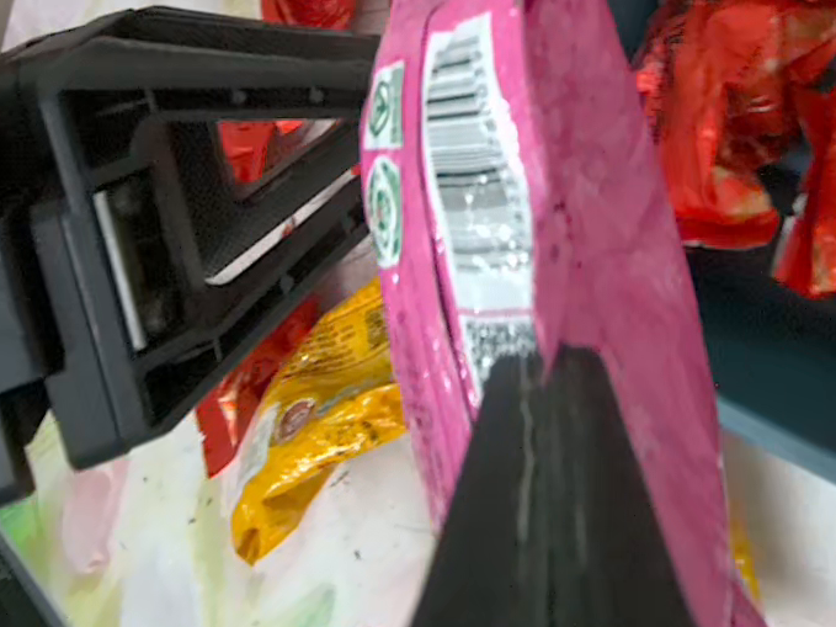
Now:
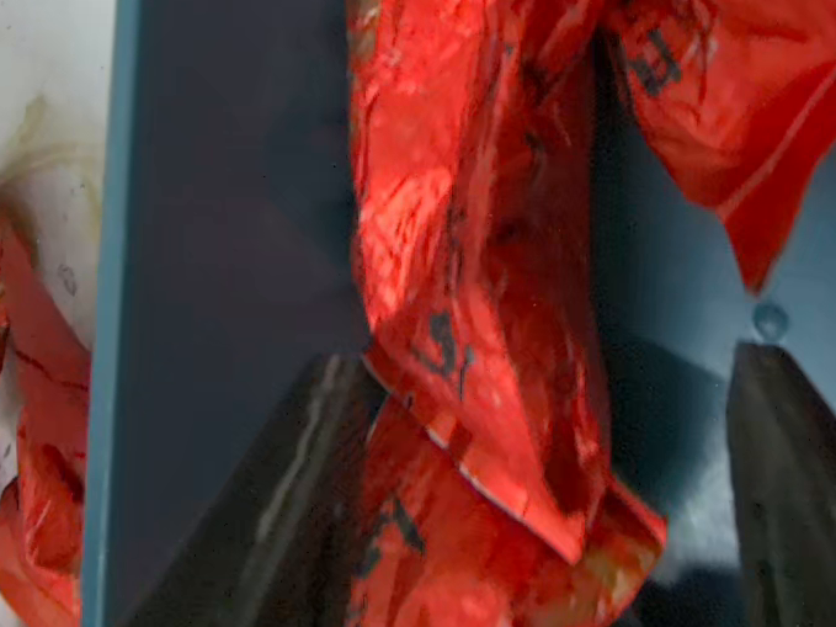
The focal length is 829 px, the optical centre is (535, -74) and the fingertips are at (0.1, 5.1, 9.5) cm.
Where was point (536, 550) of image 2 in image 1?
out of view
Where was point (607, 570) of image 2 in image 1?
[829, 18]
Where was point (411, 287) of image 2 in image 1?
out of view
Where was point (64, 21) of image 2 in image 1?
out of view
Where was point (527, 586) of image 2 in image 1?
[786, 9]
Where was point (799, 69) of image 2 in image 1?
out of view
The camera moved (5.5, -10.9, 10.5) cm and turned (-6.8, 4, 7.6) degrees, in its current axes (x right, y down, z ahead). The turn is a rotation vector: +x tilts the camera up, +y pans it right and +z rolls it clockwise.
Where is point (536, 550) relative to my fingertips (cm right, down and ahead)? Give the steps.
Match in image 1: out of view, so can't triangulate
Depth ≈ 12.8 cm
Right of the camera ≈ 0.0 cm
Down from the camera ≈ 9.0 cm
From the fingertips = (right, down, depth) - fingertips = (0.0, 9.0, 12.8) - (0.1, 5.1, 9.5) = (-0.1, 3.9, 3.3) cm
Would closing now pinch that exact spot? no
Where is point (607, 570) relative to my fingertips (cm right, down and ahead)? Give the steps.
Match in image 1: (829, 18)
Lens distortion: small
With the camera's turn undone = (829, 18) rotated by (6.8, -4, -7.6) degrees = (767, -116)
Parallax in y = -116 - 570 = -686 px
Pixels from centre = -116 - (-74) = -42 px
Depth = (focal length * move down - pixels from centre * move ahead) / parallax = (829 * (-10.9) - (-42) * 10.5) / (-686) = (-9036.1 - (-441)) / (-686) = -8595.1 / (-686) = 12.5 cm
Right of the camera ≈ 1.1 cm
Down from the camera ≈ 9.1 cm
From the fingertips = (right, down, depth) - fingertips = (1.1, 9.1, 12.5) - (0.1, 5.1, 9.5) = (1.0, 4.0, 3.0) cm
Would closing now pinch that exact spot? no
